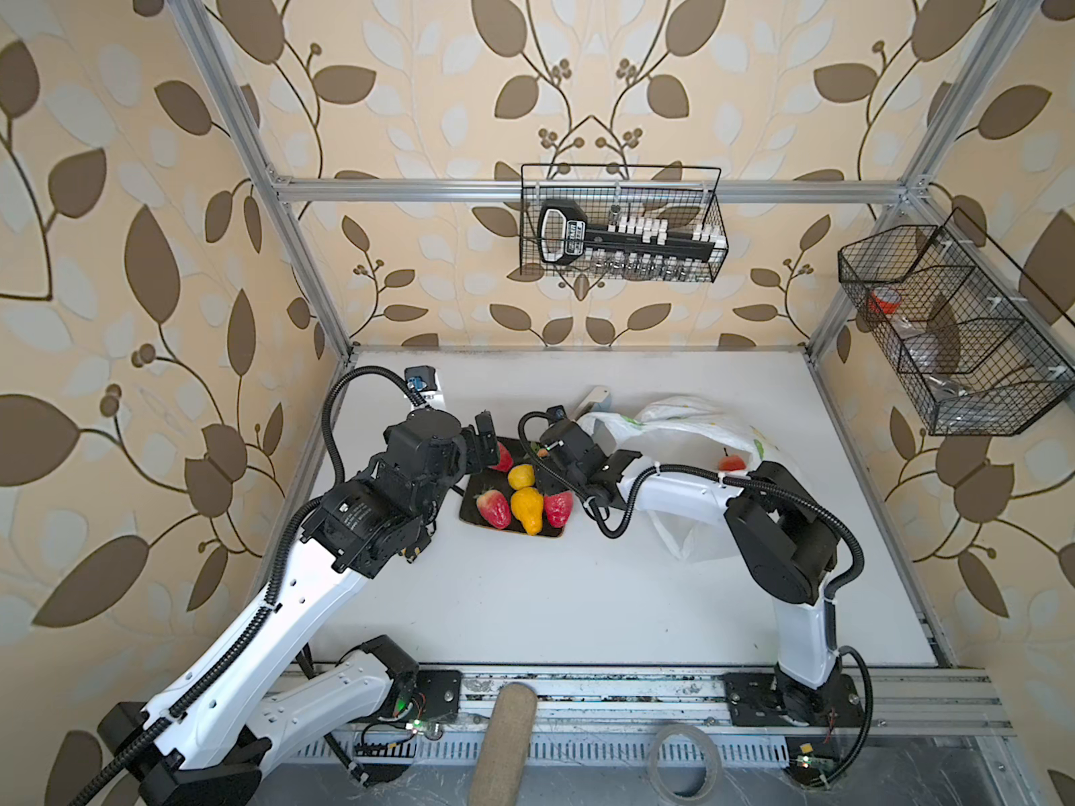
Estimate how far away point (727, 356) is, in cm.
122.8
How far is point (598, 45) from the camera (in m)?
0.772
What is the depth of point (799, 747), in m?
0.723
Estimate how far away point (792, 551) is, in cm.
50.9
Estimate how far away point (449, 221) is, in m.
1.001
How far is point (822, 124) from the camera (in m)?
0.860
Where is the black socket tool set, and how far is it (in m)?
(646, 246), 0.836 m
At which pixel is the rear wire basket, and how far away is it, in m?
(566, 231), 0.850 m
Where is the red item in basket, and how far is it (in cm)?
(884, 300), 89.9 cm
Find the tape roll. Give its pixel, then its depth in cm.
(713, 757), 71.8 cm
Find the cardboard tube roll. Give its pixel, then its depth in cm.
(502, 753), 67.9 cm
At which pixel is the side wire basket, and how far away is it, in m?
(979, 350), 0.741 m
